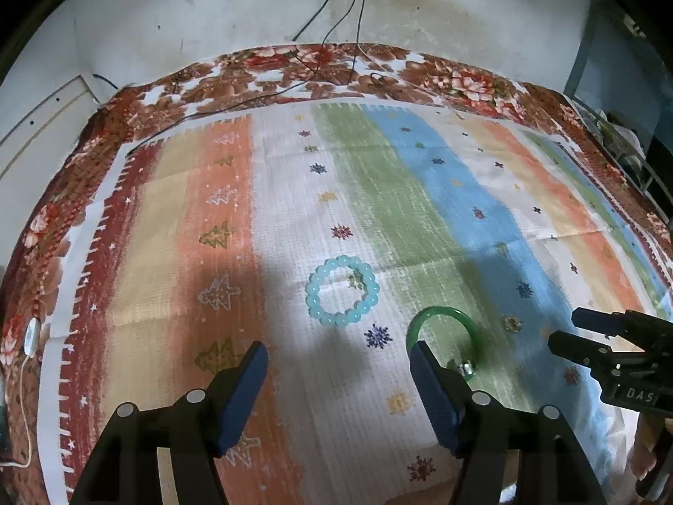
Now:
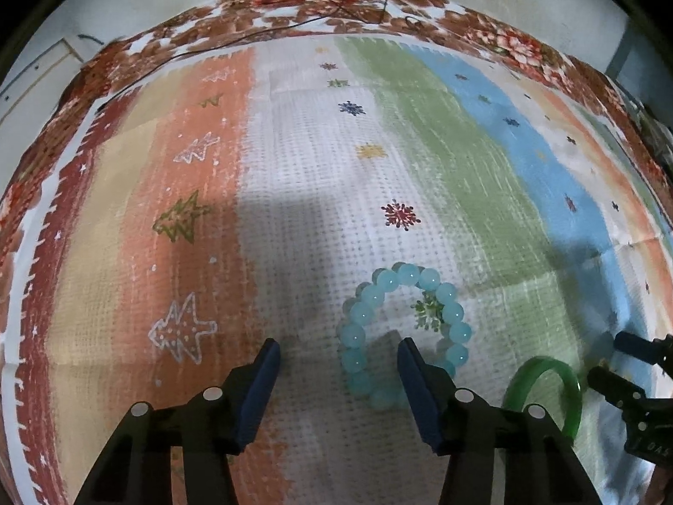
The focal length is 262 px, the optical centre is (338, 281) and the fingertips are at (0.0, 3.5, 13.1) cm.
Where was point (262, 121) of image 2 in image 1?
[261, 178]
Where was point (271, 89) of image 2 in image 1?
[265, 154]
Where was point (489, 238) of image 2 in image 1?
[399, 240]
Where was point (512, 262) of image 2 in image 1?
[415, 253]
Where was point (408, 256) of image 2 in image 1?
[345, 252]
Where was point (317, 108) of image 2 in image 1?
[294, 169]
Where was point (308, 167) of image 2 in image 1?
[289, 207]
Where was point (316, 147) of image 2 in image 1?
[293, 195]
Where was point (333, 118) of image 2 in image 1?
[304, 176]
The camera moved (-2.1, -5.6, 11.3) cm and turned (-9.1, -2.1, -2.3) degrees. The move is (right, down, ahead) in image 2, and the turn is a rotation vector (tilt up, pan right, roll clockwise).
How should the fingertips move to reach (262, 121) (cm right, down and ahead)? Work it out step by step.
In image 1: (261, 178)
Lens distortion: too large to triangulate
Depth by eye ≈ 17.7 cm
Right of the camera ≈ -6.1 cm
Down from the camera ≈ -12.9 cm
Offset = (right, down, depth) − fingertips = (-6.1, -12.9, 17.7) − (0.0, 3.5, 13.1) = (-6.1, -16.4, 4.6) cm
Would the fingertips close on that exact spot? no
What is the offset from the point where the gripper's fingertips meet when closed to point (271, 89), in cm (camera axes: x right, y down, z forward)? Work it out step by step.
In image 1: (265, 154)
Lens distortion: too large to triangulate
Depth by eye ≈ 20.0 cm
Right of the camera ≈ -6.6 cm
Down from the camera ≈ -18.8 cm
Offset = (right, down, depth) − fingertips = (-6.6, -18.8, 20.0) − (0.0, 3.5, 13.1) = (-6.6, -22.3, 6.9) cm
Would the fingertips close on that exact spot? no
